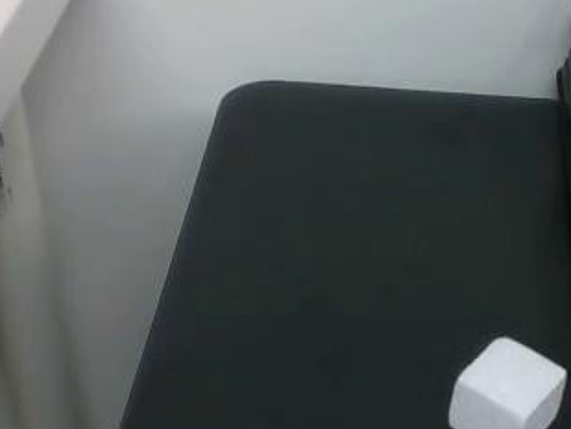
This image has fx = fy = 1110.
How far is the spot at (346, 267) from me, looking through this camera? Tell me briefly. From the lens, the spot at (346, 267) is about 0.559 m away.
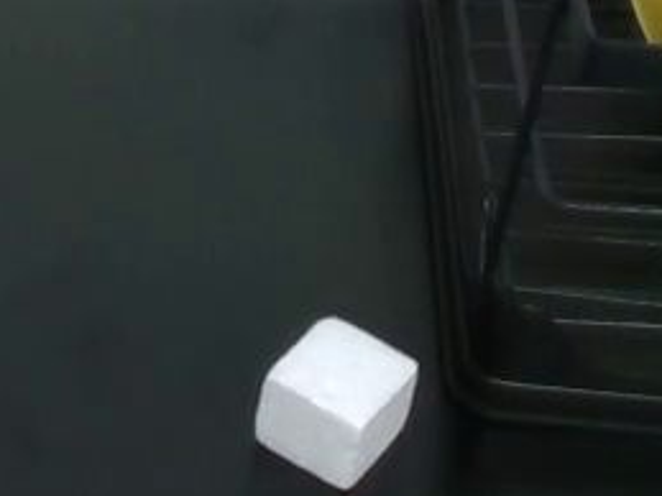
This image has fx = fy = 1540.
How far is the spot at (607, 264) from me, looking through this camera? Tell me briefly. From the lens, the spot at (607, 264) is about 0.535 m away.
